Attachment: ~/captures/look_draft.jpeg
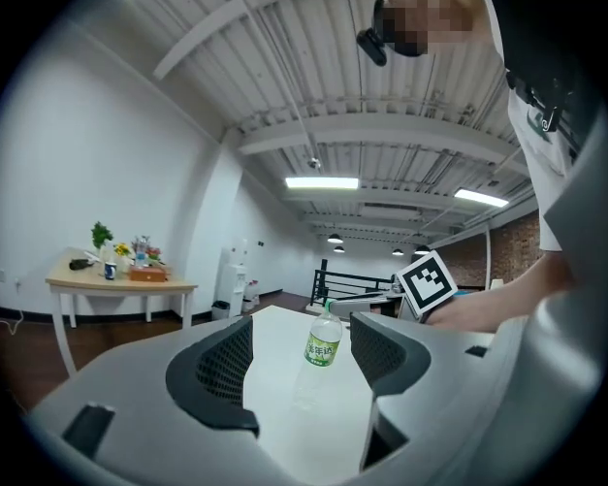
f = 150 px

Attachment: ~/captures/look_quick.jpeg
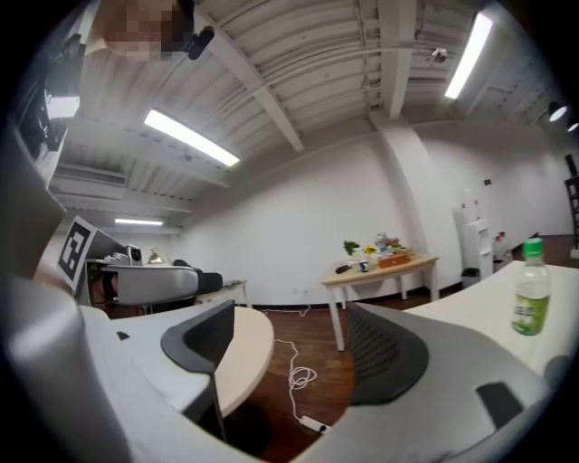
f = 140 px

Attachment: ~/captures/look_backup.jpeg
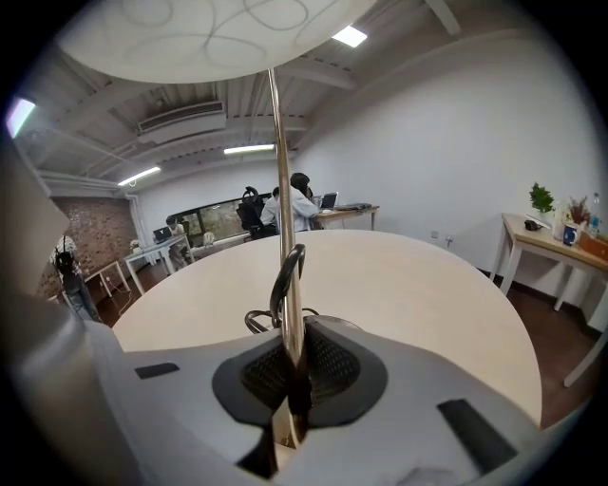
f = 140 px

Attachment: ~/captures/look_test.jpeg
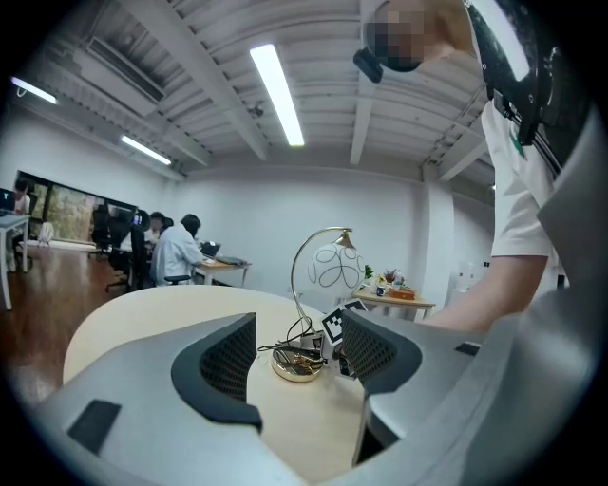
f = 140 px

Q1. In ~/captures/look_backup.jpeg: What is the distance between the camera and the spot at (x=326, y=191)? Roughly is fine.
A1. 3.3 meters

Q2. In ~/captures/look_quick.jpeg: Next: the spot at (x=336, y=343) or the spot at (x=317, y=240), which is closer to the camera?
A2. the spot at (x=336, y=343)

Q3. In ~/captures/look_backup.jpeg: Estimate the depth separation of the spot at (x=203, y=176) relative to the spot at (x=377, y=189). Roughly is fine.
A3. 1.5 meters

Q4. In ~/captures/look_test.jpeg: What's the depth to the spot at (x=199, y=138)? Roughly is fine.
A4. 2.4 meters

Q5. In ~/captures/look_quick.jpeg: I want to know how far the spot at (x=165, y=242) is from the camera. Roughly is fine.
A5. 3.8 meters

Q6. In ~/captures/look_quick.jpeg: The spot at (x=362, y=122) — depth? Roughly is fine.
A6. 1.9 meters

